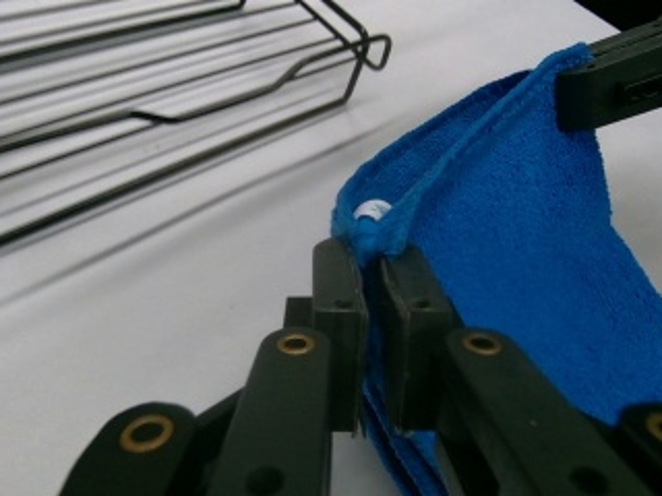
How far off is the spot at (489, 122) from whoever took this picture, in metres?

0.139 metres

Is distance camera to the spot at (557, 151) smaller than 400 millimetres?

Yes

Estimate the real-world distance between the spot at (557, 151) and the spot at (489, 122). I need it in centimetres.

4.1 centimetres

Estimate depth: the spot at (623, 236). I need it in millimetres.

257 millimetres

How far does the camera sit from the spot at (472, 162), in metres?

0.136 metres

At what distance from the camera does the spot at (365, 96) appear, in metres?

0.277 metres

